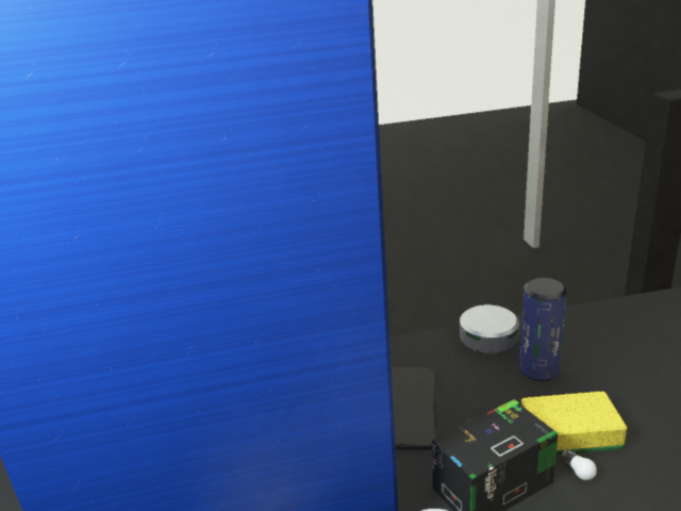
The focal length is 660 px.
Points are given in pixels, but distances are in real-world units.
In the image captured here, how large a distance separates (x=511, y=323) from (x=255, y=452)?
1.609 ft

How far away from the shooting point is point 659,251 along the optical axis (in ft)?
6.395

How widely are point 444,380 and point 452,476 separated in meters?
0.229

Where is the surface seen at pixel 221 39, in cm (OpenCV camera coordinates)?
(-7.9, -14.4, 44.3)

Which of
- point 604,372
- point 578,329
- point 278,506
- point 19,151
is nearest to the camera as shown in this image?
point 19,151

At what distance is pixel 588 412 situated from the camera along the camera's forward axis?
78.5cm

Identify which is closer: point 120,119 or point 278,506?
point 120,119

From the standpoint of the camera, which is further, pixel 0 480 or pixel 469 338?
pixel 469 338

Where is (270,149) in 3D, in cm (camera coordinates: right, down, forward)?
(-5.1, -7.7, 48.2)

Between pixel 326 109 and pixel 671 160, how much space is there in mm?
1634

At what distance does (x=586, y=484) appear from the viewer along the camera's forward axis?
73.1 cm

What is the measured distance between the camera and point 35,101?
43.5cm

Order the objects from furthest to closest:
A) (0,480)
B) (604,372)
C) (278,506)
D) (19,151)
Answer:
(604,372) → (0,480) → (278,506) → (19,151)

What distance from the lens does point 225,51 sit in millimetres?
447

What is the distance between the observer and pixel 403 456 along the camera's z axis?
2.593 ft

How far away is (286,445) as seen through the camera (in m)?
0.606

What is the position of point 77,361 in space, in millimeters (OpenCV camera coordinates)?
(-208, 84, 524)

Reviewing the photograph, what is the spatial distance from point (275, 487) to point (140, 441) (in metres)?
0.136

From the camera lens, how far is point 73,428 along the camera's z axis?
550mm

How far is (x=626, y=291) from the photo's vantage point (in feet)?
6.848

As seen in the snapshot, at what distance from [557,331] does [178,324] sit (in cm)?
52.6

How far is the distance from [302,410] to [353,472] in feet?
0.313

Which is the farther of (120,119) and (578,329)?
(578,329)
